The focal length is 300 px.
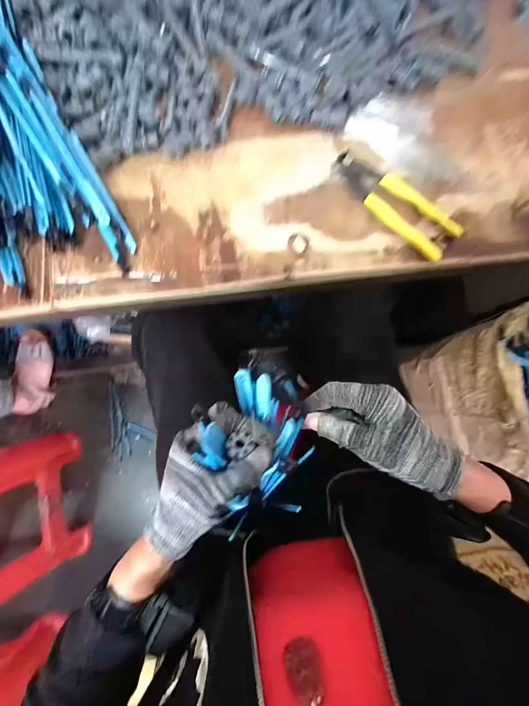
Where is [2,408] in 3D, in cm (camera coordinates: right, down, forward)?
(-65.7, 13.8, 75.9)

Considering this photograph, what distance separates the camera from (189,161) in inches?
14.22

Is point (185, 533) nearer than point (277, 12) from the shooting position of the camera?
Yes

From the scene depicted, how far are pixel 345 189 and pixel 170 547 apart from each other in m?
0.404

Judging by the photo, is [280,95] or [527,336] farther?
[527,336]

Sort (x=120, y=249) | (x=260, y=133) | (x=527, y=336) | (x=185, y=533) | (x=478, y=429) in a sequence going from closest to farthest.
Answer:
(x=185, y=533), (x=120, y=249), (x=260, y=133), (x=527, y=336), (x=478, y=429)

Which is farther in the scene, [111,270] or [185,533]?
[111,270]

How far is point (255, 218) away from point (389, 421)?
26.1cm

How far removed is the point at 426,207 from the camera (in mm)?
349

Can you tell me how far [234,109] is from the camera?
36.6cm

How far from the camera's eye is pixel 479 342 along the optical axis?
19.00 inches

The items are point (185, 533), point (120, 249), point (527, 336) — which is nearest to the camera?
point (185, 533)

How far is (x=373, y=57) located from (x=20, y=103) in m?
0.399

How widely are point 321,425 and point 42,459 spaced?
985 millimetres

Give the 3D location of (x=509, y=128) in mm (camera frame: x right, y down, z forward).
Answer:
(299, -274, 370)

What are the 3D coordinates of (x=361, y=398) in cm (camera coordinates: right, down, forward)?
(8.4, 4.0, 26.2)

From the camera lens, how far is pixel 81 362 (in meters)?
1.001

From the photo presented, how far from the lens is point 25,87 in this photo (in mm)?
310

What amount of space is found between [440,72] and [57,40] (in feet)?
1.446

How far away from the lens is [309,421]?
278mm

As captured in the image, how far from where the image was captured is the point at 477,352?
19.10 inches

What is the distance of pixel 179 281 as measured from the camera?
0.338 metres

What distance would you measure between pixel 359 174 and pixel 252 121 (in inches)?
5.72
